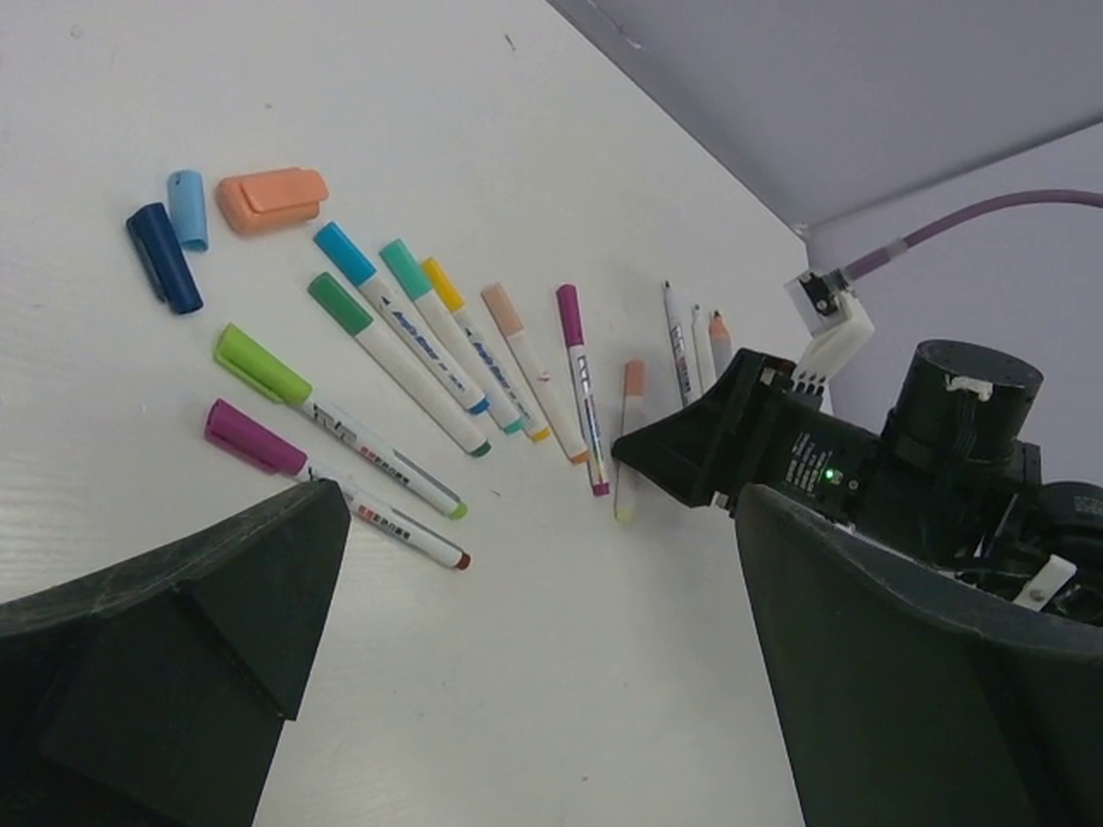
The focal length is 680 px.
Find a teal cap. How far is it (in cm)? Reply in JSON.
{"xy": [397, 254], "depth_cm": 34.3}
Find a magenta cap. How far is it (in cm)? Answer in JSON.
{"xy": [231, 429], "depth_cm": 25.9}
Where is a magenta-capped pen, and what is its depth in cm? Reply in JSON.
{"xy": [569, 293], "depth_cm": 44.9}
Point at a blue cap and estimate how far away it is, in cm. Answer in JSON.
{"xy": [331, 240], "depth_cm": 31.6}
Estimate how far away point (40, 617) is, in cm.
7.3
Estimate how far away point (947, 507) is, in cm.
33.4
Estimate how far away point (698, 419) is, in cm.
41.6
